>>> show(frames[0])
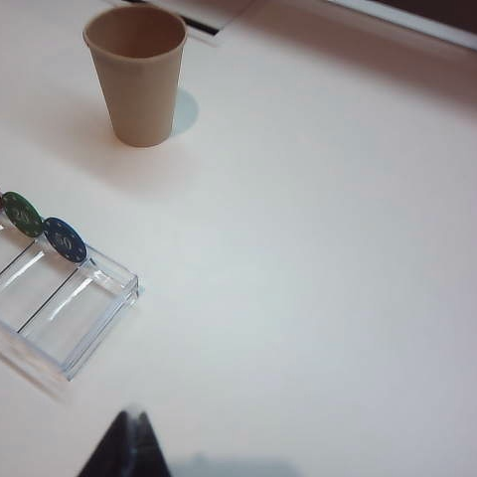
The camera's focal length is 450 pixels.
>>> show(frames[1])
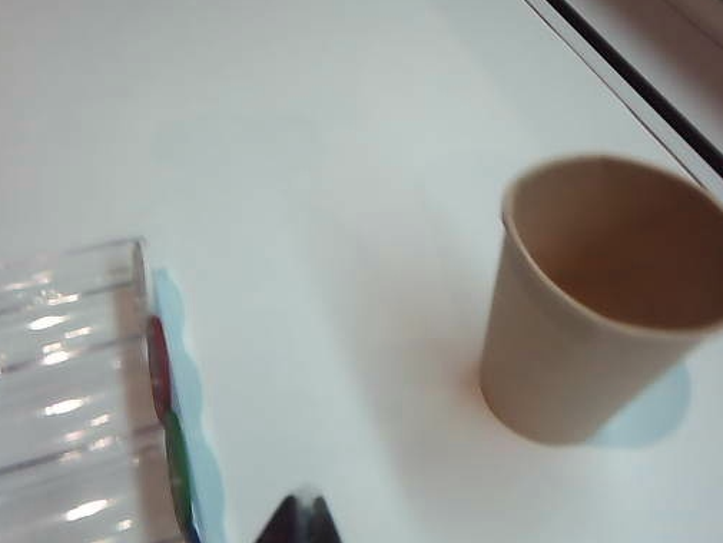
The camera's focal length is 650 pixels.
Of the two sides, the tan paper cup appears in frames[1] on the right.
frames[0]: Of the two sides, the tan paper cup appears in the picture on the left.
